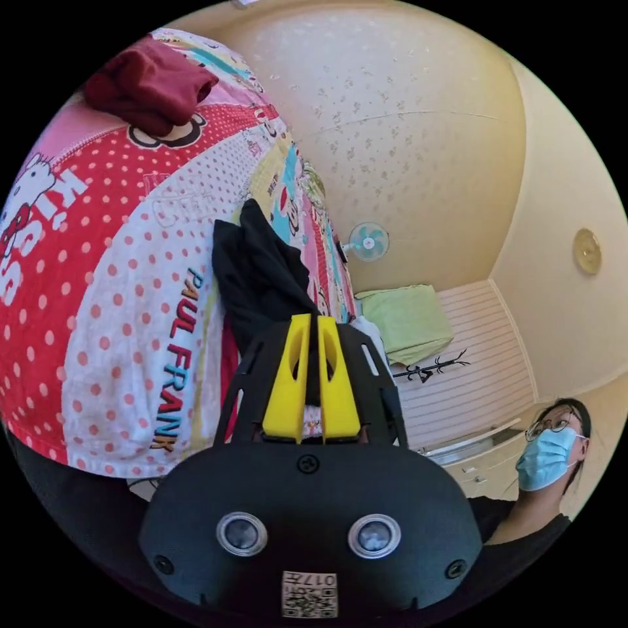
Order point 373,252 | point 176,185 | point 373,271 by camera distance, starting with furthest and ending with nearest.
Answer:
point 373,271
point 373,252
point 176,185

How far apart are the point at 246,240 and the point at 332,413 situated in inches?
8.99

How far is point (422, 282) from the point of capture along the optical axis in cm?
247.9

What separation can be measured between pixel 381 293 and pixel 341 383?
2606 mm

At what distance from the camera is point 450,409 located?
6.316 feet

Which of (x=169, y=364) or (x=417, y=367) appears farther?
(x=417, y=367)

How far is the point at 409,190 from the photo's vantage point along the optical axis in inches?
52.49

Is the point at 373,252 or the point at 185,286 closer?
the point at 185,286

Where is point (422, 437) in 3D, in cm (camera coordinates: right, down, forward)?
(138.9, 156.6, 190.3)

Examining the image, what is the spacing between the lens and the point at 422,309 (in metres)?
2.338

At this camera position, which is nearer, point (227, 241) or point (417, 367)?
point (227, 241)

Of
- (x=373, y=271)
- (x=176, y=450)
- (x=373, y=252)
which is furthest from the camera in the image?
(x=373, y=271)

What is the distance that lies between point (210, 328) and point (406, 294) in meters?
2.696

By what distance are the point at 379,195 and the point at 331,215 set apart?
0.480 m

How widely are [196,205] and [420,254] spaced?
2.417m

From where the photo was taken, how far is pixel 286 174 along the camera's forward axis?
0.619 meters

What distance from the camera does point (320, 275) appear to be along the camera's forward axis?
28.62 inches

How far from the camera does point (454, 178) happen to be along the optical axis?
1.137 m

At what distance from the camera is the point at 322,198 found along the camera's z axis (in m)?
1.128

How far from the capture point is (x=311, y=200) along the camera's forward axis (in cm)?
102.0

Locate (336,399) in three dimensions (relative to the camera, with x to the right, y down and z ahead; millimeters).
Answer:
(8, 33, 71)

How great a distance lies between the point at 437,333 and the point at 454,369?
1.985ft

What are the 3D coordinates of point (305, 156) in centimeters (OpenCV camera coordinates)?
(-9.8, -123.8, 108.1)
